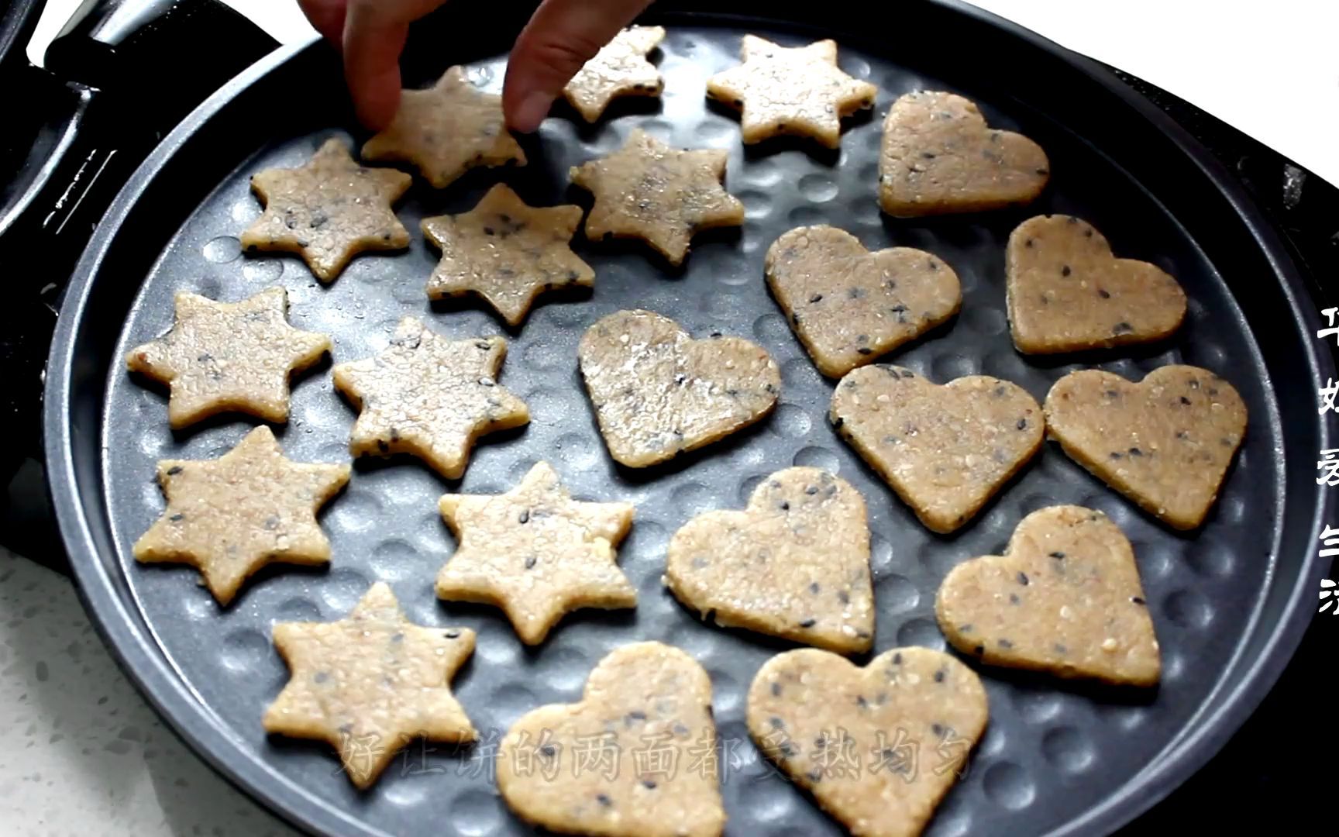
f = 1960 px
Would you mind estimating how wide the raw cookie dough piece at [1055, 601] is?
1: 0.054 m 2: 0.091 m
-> 1
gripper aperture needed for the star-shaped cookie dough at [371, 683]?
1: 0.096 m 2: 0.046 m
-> 2
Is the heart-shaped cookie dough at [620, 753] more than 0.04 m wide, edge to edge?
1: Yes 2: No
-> 1
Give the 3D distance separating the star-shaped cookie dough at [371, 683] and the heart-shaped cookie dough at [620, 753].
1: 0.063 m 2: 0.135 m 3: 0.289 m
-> 1
